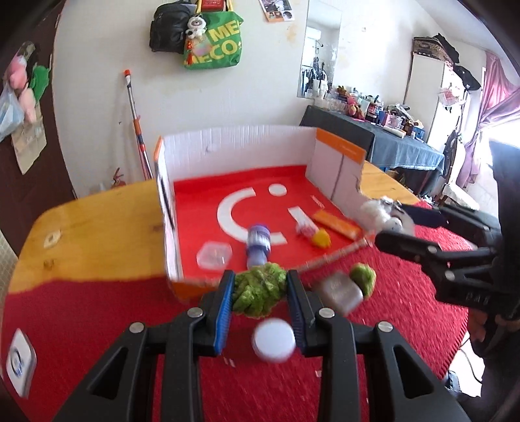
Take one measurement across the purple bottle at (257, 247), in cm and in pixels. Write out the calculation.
Real span ~ 2.5 cm
Edges: (246, 247), (270, 247)
Apparent span = 270 - 246 = 24 px
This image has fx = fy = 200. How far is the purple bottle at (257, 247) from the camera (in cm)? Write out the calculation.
Distance from the camera = focal length * real span / apparent span = 200 * 2.5 / 24 = 20.8 cm
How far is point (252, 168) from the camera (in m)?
0.346
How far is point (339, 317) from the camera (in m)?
0.071
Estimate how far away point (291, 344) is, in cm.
15.1
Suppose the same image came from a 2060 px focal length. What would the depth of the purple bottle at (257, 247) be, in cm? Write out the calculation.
Distance from the camera = focal length * real span / apparent span = 2060 * 2.5 / 24 = 214.6 cm
